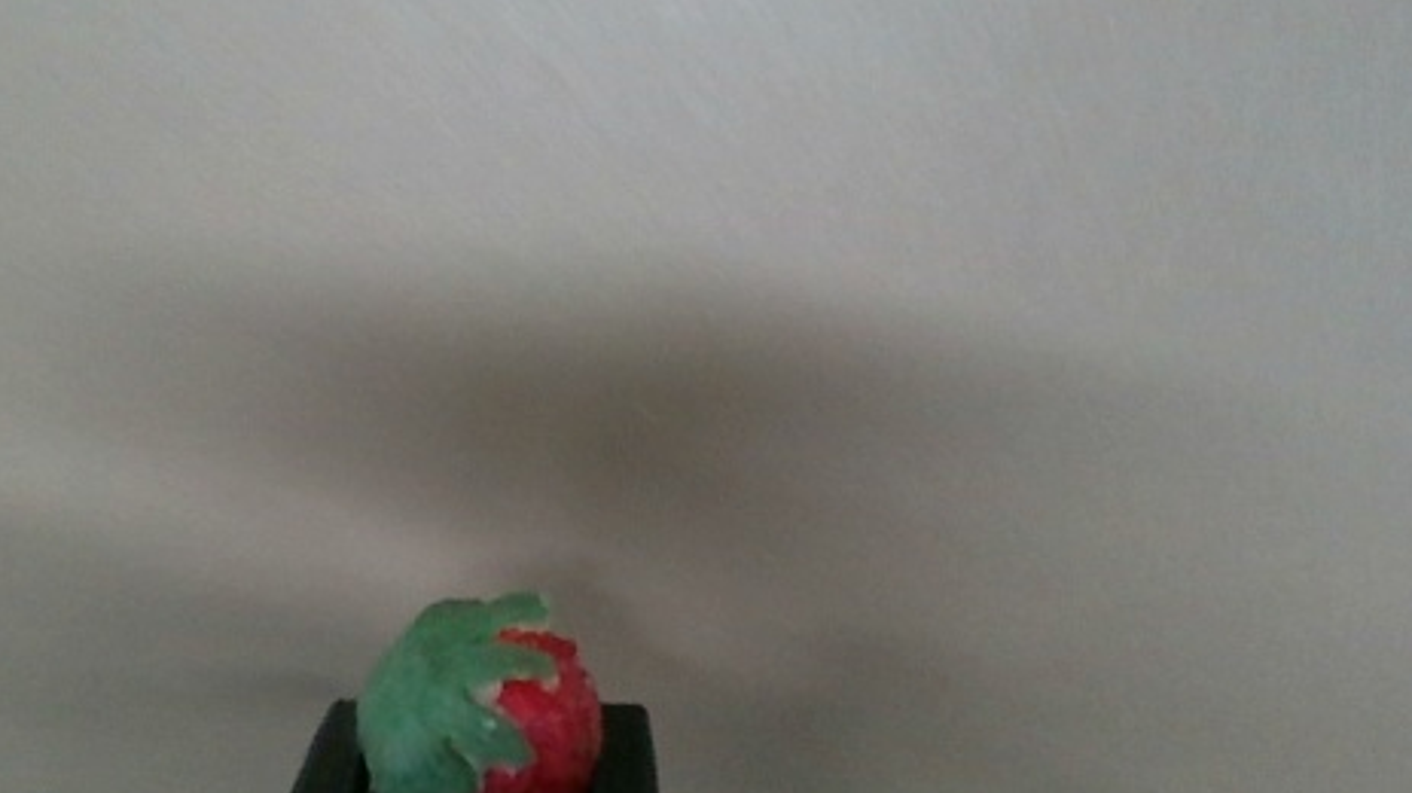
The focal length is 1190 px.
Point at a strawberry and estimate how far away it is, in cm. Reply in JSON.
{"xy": [477, 709], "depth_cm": 13.8}
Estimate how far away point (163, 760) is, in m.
0.20
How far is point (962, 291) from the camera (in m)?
0.18
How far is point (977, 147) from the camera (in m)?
0.18
